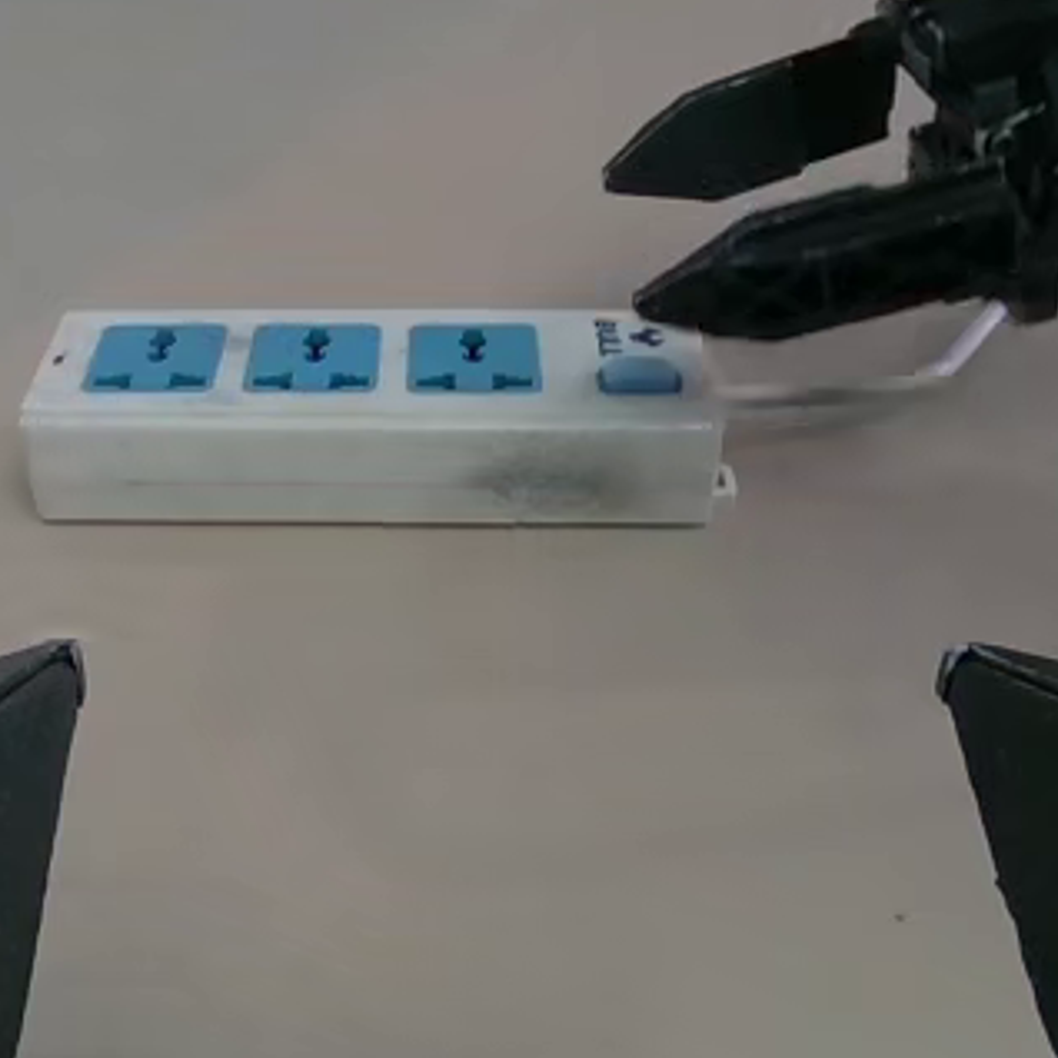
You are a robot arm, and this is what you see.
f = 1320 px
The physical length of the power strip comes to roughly 7 inches.
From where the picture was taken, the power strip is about 13 inches away.
